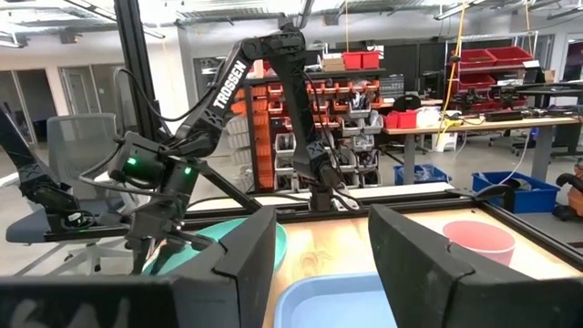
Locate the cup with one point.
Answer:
[478, 241]

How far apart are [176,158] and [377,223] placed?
428 millimetres

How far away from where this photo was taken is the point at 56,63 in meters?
4.285

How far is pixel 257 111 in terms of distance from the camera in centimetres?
238.6

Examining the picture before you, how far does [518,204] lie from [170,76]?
468.6 cm

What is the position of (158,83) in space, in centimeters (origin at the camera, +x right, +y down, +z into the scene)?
(-212.3, -128.3, 460.6)

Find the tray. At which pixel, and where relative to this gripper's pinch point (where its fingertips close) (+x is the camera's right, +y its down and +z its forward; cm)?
(332,301), offset (4.6, 17.8, 31.4)

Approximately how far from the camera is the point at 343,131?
2072 mm

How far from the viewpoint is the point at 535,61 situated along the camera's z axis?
337.6 cm

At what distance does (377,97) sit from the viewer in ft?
6.745

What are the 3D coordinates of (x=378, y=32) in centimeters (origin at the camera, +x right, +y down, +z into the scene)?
(122.0, -191.2, 422.2)

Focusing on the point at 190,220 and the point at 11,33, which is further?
the point at 11,33

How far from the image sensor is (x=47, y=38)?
421.1 centimetres

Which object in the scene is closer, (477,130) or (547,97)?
(477,130)

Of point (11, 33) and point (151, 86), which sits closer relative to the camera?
point (151, 86)

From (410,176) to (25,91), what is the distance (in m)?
5.390

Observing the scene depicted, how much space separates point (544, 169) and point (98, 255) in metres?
3.400

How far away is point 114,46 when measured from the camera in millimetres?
4325

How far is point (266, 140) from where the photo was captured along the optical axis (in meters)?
2.412
